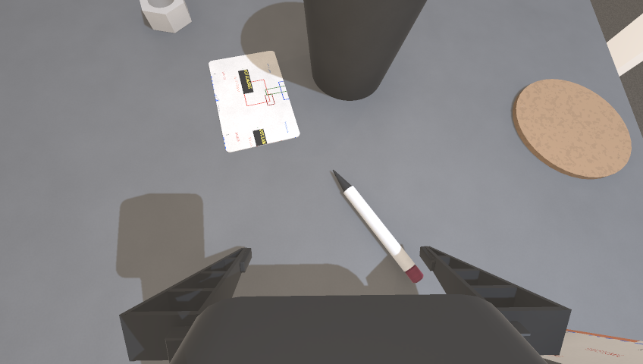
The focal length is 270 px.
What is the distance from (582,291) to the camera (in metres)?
0.169

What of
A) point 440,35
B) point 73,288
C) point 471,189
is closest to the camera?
point 73,288

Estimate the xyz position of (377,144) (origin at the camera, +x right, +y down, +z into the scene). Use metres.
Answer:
(0.041, -0.028, 0.199)

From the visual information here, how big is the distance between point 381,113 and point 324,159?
0.061 m

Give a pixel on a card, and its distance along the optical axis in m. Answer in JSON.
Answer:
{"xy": [252, 101], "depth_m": 0.205}

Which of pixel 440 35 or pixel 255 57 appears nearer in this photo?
pixel 255 57

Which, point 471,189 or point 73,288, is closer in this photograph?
point 73,288

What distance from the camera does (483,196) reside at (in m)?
0.189

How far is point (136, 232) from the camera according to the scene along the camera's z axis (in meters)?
0.166

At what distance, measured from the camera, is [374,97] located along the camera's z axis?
21.5 centimetres

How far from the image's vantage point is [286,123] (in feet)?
0.656

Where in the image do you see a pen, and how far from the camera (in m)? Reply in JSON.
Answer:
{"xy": [381, 230], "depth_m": 0.167}

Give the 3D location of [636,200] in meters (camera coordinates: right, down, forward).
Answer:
(0.230, 0.014, 0.195)

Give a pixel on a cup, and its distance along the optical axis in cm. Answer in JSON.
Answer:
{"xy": [356, 42], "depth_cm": 15.4}

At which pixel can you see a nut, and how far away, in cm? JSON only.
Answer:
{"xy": [167, 15], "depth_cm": 21.2}

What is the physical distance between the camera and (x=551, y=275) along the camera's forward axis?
172mm

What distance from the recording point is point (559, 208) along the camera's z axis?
189 mm

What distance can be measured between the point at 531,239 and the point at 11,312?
31.4 cm

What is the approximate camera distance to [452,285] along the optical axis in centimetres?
12.0

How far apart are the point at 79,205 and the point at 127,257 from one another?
0.049m

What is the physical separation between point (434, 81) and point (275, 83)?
13.2cm

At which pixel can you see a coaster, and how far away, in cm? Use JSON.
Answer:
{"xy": [572, 129], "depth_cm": 21.0}
